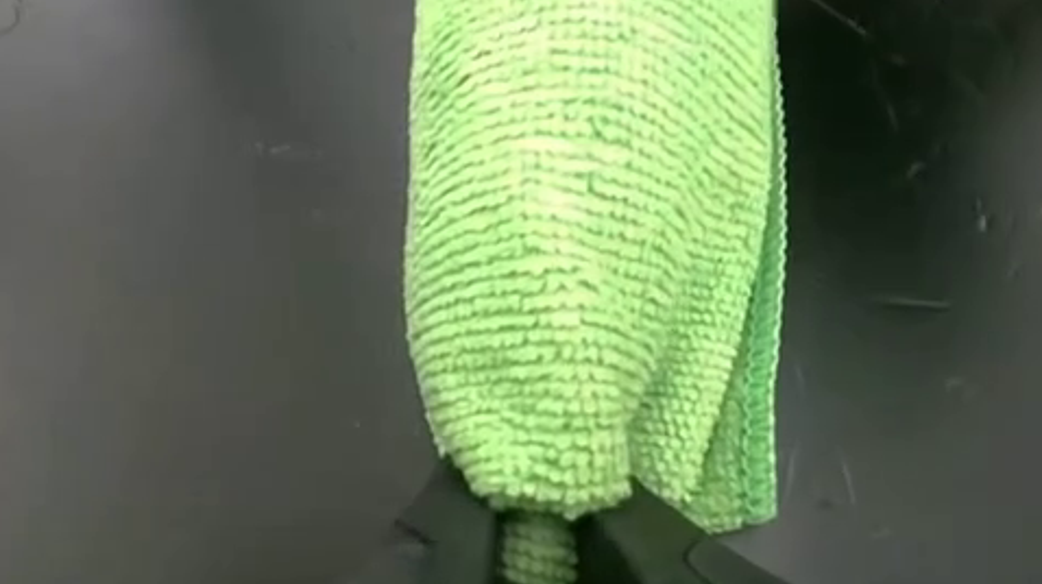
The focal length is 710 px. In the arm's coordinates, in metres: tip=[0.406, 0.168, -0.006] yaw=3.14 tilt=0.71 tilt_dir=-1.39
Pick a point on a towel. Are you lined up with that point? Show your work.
Towel: at (607, 232)
Going straight down, the gripper lands at: (537, 462)
Gap right in the image ≈ 0.012 m
Gap up in the image ≈ 0.025 m
Image right, in the arm's axes = (cos(yaw), sin(yaw)) = (cos(3.14), sin(3.14)) = (-1.000, 0.002)
Image up, in the arm's axes = (-sin(yaw), cos(yaw)) = (-0.002, -1.000)
Move = gap right × image right + gap up × image up = 0.012 × (-1.000, 0.002) + 0.025 × (-0.002, -1.000) = (-0.012, -0.025) m
Goal = tip + move = (0.406, 0.168) + (-0.012, -0.025) = (0.394, 0.143) m
Distance to move = √((-0.012)² + (-0.025)²) = 0.028 m
Lined up (within 0.02 m)? 0.028 ≥ 0.02, so no
